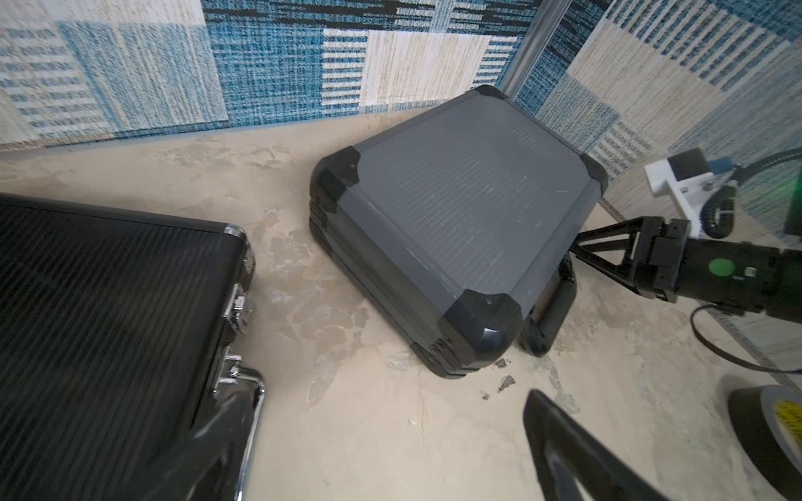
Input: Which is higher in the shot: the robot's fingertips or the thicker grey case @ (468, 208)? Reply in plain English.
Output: In the shot, the thicker grey case @ (468, 208) appears higher than the robot's fingertips.
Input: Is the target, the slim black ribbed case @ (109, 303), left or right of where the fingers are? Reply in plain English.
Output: With the gripper as reference, the slim black ribbed case @ (109, 303) sits to the left.
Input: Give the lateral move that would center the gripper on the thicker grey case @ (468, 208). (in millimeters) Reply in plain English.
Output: In the left-right direction, the thicker grey case @ (468, 208) is displaced from the claw by 75 millimeters right.
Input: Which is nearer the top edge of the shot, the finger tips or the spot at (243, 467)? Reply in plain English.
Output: The finger tips are closer to the top edge than the spot at (243, 467).
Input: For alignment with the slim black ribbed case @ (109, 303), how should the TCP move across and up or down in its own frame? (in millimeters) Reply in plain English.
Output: Aligning the claw with the slim black ribbed case @ (109, 303) in the end effector's frame takes 177 millimeters left and 25 millimeters down.
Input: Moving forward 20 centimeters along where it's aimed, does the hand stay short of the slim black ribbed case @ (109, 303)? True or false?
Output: False
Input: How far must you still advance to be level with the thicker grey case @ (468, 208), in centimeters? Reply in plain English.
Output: Counting only the direction the gripper points, the thicker grey case @ (468, 208) is ahead of the jaw tips by 18.4 centimeters.
